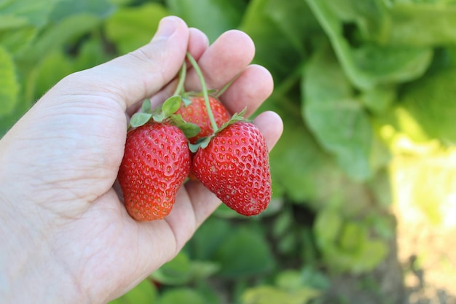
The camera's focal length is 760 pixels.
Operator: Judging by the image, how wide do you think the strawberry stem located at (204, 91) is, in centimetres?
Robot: 0.2 cm
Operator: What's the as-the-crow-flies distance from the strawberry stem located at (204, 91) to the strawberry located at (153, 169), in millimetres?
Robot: 48 mm
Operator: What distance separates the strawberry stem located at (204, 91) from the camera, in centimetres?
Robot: 36.3 cm
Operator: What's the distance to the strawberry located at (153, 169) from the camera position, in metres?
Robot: 0.343 m
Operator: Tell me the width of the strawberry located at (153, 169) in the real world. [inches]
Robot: 1.2 in
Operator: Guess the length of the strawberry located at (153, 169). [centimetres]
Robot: 4.5 cm
